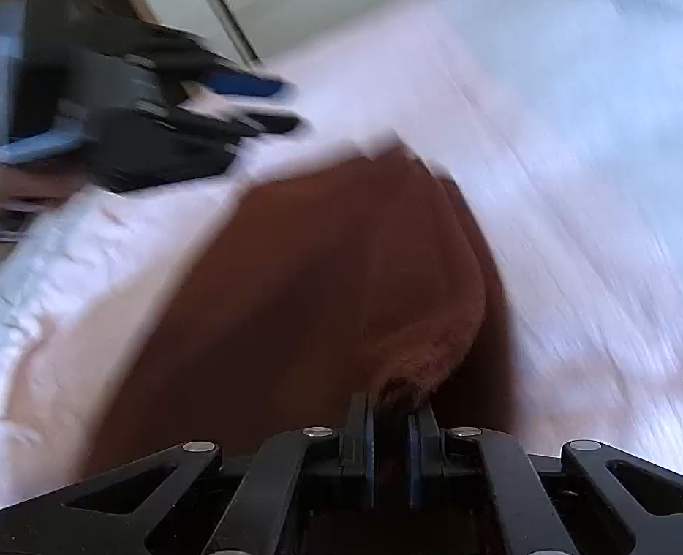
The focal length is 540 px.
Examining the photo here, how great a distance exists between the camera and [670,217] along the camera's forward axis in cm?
26.2

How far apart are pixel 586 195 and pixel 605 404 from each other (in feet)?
0.553

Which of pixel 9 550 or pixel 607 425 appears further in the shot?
pixel 607 425

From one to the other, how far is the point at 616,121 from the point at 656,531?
39.4 centimetres

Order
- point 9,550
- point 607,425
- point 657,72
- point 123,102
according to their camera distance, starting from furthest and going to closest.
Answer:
point 657,72 > point 123,102 > point 607,425 > point 9,550

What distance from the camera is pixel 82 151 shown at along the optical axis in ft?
0.897

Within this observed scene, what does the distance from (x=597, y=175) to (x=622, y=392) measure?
0.612 feet

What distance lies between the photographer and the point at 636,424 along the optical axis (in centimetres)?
18.5

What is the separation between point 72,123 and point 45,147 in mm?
20

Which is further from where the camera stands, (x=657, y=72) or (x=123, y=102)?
(x=657, y=72)

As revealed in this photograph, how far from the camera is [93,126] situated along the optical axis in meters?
0.261

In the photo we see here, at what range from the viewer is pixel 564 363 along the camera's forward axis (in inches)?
9.10

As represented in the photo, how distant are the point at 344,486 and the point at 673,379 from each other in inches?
6.57

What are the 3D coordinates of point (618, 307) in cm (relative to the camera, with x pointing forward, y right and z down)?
(23.7, 13.2, 1.5)

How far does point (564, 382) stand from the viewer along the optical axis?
22.4 centimetres

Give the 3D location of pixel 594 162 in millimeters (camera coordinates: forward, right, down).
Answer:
(348, 176, -82)

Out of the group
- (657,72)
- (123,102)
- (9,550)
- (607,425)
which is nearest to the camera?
(9,550)

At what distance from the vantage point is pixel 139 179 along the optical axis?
0.890 ft

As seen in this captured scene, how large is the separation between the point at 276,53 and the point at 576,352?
2.322 metres

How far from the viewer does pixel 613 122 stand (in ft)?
1.232

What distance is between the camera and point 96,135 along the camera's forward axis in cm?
26.2

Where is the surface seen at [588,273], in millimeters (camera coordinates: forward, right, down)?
(269, 131, -2)

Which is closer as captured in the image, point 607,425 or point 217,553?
point 217,553
